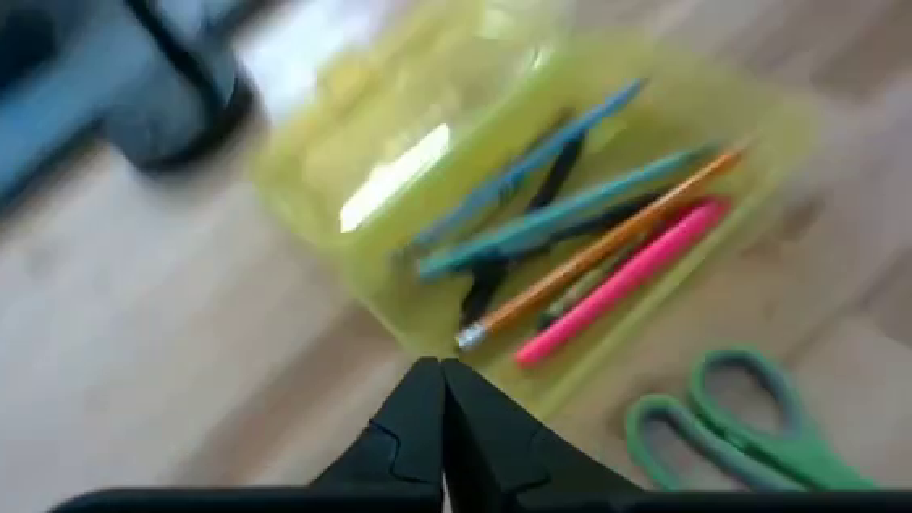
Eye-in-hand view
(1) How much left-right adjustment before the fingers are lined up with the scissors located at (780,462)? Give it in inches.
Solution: 5.9 inches right.
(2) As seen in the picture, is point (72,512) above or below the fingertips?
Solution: Below.
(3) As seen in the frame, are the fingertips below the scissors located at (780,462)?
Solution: No.
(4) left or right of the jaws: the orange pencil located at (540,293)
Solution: Right.
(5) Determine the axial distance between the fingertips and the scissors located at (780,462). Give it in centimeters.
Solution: 8.6 centimeters.
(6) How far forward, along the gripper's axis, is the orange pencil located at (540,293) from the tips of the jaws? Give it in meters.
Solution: 0.165 meters.
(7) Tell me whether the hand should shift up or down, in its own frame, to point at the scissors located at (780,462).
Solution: Down.
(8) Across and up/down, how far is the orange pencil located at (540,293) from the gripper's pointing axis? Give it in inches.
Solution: 2.6 inches right, 1.5 inches down.
